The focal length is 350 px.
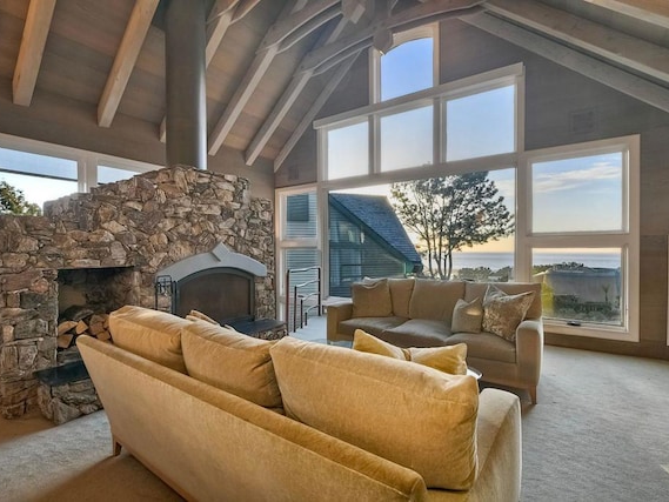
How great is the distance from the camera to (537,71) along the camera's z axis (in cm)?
457

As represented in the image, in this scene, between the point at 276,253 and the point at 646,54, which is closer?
the point at 646,54

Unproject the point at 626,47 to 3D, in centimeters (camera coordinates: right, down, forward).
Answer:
(276, -193, 329)

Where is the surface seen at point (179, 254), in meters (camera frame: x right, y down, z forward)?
(-1.75, 0.04, 3.99)

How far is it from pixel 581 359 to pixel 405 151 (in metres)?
3.79

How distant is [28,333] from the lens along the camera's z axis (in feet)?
9.58

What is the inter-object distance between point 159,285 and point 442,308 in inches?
121

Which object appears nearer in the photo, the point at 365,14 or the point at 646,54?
the point at 646,54

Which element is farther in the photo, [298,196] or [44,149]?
[298,196]

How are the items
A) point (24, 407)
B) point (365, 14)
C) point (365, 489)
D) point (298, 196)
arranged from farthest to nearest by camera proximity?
point (298, 196)
point (365, 14)
point (24, 407)
point (365, 489)

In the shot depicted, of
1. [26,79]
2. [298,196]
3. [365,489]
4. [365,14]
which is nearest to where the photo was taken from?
[365,489]

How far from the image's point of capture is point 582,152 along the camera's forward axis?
4375 mm

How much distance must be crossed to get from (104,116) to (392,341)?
465 centimetres

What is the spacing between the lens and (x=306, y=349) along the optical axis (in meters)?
1.30

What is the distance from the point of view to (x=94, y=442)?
2414mm

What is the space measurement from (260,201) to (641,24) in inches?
174

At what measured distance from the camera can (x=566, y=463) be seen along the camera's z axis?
6.77 ft

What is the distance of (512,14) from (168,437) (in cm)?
508

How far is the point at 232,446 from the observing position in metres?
1.19

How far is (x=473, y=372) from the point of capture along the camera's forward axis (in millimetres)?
2445

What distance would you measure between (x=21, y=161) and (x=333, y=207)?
4405 millimetres

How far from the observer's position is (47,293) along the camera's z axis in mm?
3023

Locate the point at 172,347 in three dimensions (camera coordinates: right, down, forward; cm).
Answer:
(-80, 48, 175)
